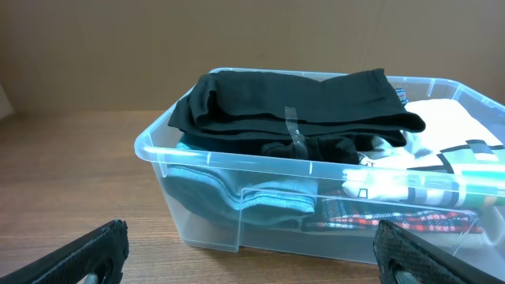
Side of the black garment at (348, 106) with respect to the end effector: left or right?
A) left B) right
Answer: B) right
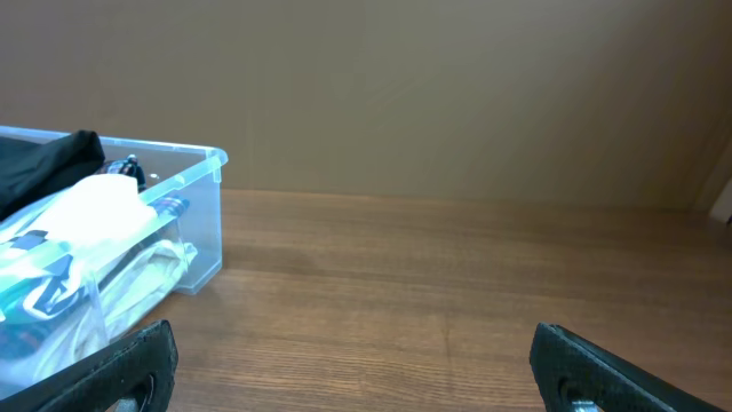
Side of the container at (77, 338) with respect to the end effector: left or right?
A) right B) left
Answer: B) left
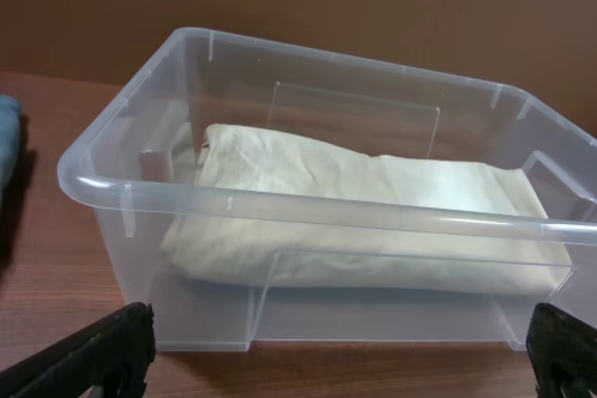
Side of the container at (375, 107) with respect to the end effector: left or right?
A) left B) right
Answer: B) right
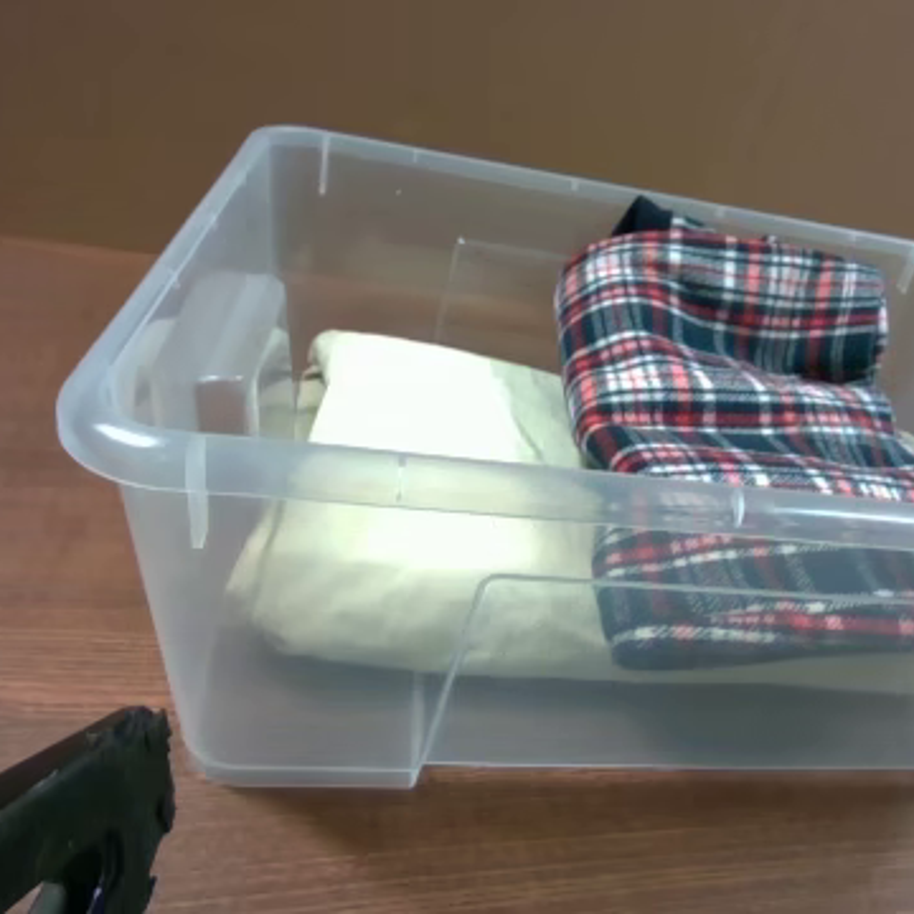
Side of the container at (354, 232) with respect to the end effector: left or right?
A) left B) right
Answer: A) left
